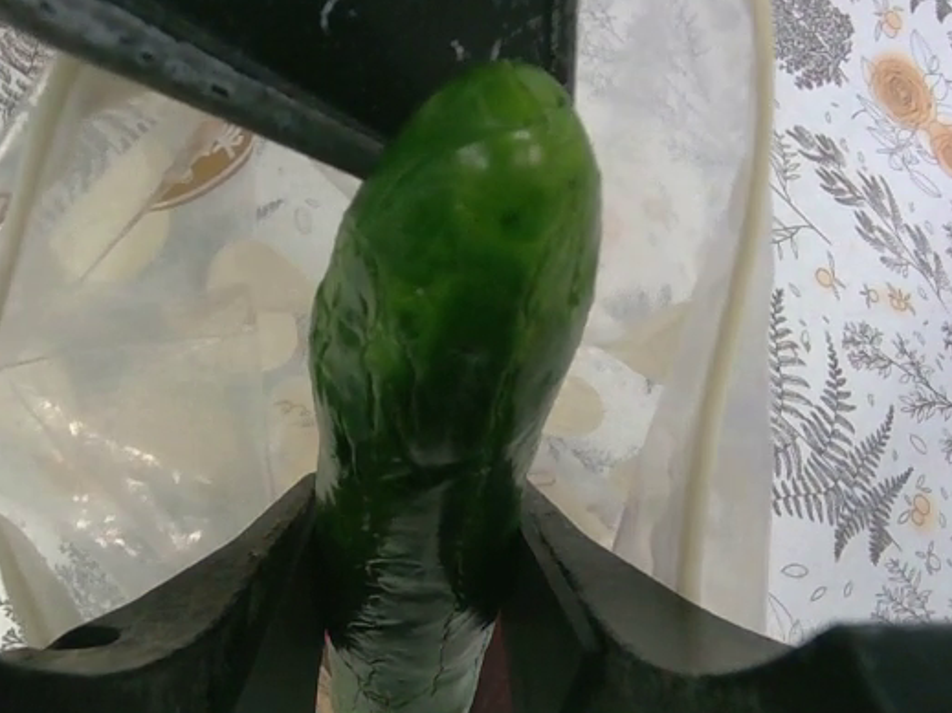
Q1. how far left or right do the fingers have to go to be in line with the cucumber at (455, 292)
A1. Right: 0.5 centimetres

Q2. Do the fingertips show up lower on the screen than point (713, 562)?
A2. No

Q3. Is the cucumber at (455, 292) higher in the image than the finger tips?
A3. Yes

